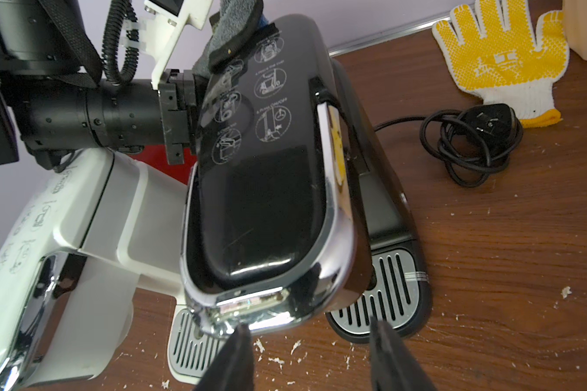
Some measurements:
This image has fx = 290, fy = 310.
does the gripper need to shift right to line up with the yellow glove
yes

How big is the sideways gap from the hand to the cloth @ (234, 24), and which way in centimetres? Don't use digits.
left five centimetres

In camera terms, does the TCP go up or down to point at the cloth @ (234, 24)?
up

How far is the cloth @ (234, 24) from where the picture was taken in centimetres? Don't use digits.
twenty-one centimetres

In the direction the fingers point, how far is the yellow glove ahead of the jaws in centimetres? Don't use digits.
thirty-two centimetres

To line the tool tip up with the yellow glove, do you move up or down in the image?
up

